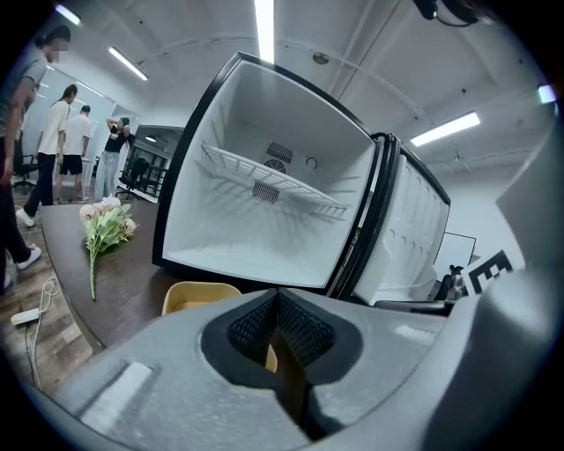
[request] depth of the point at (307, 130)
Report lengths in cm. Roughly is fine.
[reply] 35 centimeters
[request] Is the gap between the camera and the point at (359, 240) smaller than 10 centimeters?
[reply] no
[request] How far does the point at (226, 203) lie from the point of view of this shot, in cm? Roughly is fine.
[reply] 41 centimeters
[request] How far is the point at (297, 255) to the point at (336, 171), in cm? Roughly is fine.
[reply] 32 centimeters
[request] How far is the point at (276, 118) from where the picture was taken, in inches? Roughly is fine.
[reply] 13 inches
